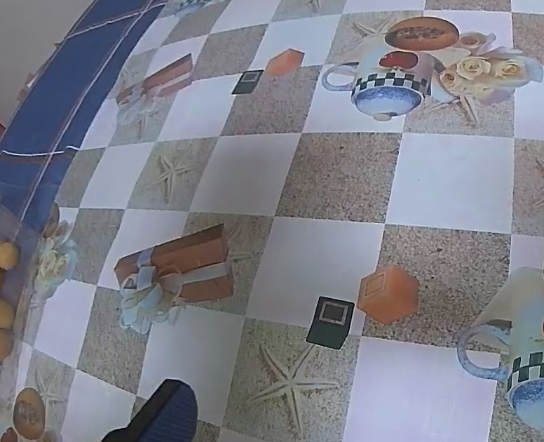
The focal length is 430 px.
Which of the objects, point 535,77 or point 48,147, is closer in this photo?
point 535,77

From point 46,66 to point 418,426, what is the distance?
69.0 cm

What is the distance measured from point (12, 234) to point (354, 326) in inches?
13.98

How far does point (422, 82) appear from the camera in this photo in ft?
0.840

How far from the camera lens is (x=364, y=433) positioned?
0.585 feet

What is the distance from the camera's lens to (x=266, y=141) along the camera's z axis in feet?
0.951

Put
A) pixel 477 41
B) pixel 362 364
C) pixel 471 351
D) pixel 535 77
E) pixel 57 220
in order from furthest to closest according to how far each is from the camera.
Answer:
pixel 57 220
pixel 477 41
pixel 535 77
pixel 362 364
pixel 471 351

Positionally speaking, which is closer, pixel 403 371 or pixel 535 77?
pixel 403 371

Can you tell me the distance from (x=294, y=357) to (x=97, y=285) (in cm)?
17.0

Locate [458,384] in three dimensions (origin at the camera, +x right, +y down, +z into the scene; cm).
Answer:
(8.1, 7.4, 16.9)

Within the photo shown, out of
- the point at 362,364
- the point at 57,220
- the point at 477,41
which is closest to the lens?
the point at 362,364

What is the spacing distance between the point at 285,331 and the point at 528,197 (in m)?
0.146

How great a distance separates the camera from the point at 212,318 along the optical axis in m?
0.243

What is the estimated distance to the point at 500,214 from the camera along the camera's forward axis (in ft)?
0.649

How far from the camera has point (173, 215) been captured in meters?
0.295

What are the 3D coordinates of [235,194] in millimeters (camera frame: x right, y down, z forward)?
(-24, -17, 279)

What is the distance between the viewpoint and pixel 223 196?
283mm

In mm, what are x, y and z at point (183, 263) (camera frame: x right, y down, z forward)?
(-57, 26, 271)

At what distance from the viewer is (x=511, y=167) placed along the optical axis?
0.207 m

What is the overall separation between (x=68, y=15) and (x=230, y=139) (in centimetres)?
71.0

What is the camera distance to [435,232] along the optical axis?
20.9cm

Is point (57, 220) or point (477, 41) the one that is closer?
point (477, 41)

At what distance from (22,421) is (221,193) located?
24.6 centimetres
